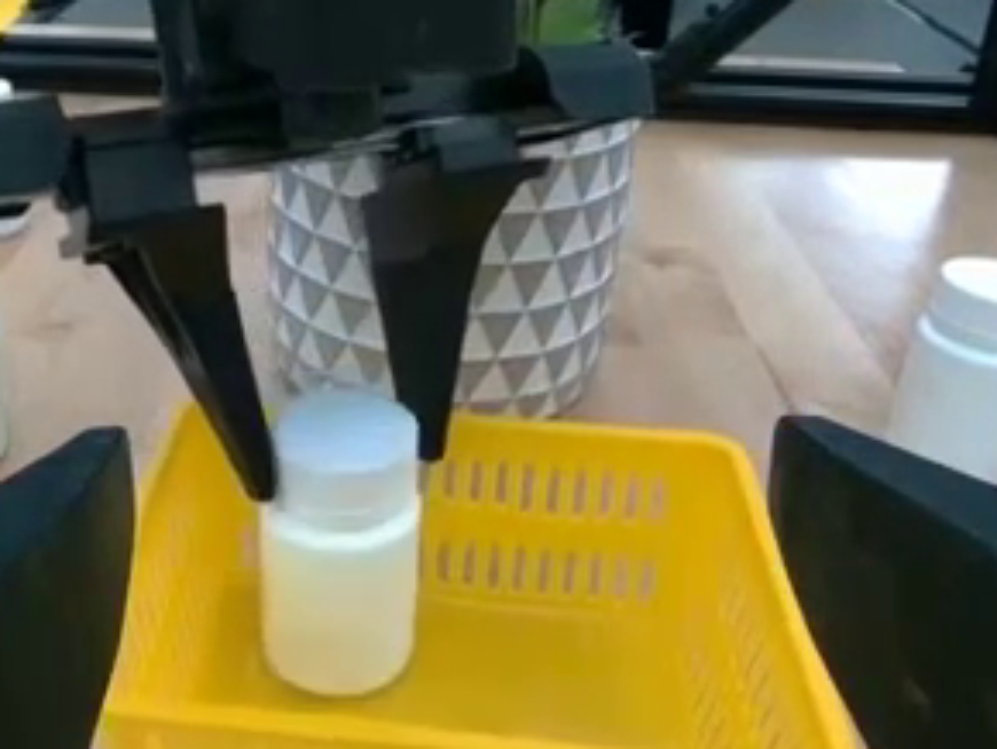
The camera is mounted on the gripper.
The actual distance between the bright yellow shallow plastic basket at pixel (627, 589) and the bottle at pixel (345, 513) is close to 100 mm.
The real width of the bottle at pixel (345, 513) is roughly 37 mm.
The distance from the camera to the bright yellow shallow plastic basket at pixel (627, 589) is 308 mm.
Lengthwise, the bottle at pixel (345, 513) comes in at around 78 mm.
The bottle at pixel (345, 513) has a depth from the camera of 256 mm.
